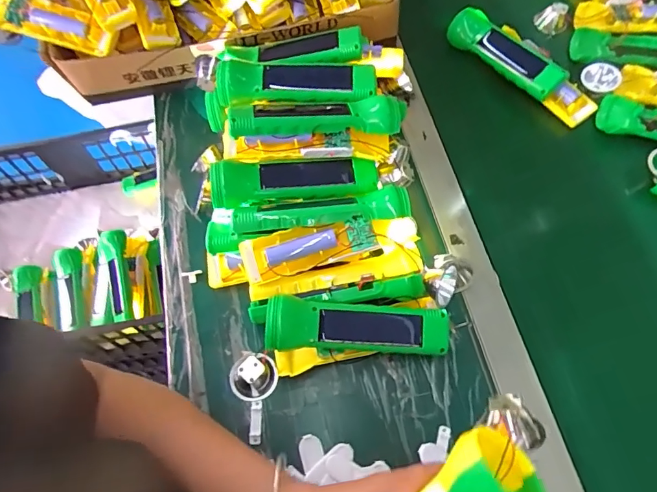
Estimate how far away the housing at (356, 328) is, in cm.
40.4
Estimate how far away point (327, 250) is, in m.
0.400
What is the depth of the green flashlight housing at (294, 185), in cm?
44.0
